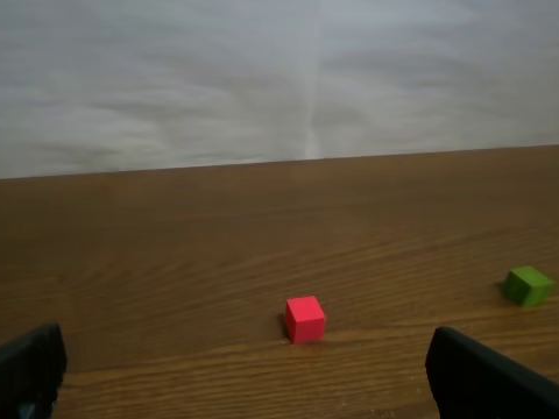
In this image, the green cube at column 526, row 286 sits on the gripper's right.
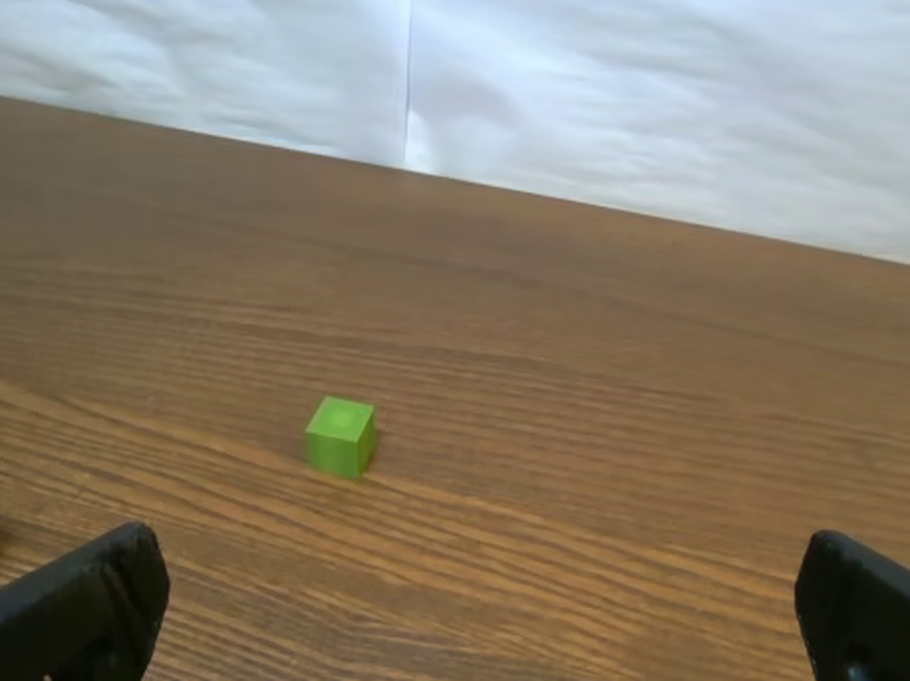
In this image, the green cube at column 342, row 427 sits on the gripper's left.
